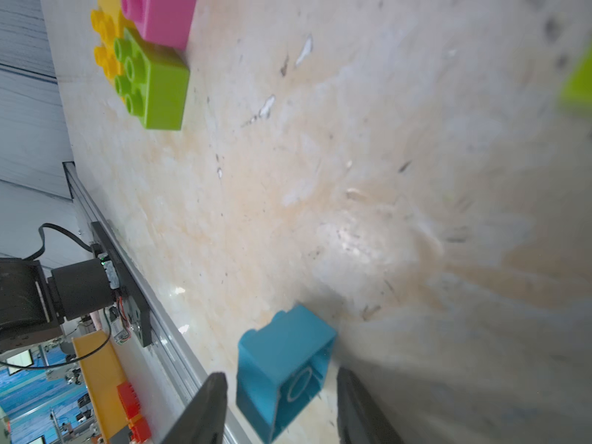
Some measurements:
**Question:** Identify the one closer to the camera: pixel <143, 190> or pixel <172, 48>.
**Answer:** pixel <172, 48>

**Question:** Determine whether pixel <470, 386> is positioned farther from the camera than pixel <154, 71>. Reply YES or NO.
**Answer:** NO

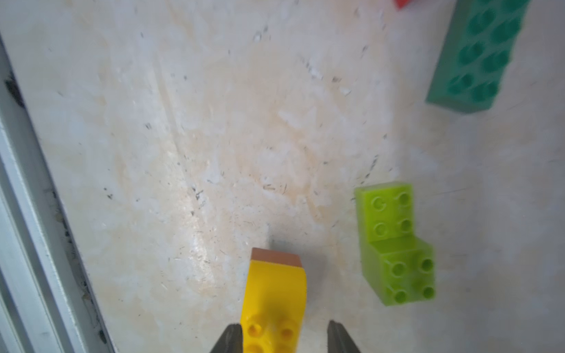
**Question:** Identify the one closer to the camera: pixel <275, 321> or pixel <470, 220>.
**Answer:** pixel <275, 321>

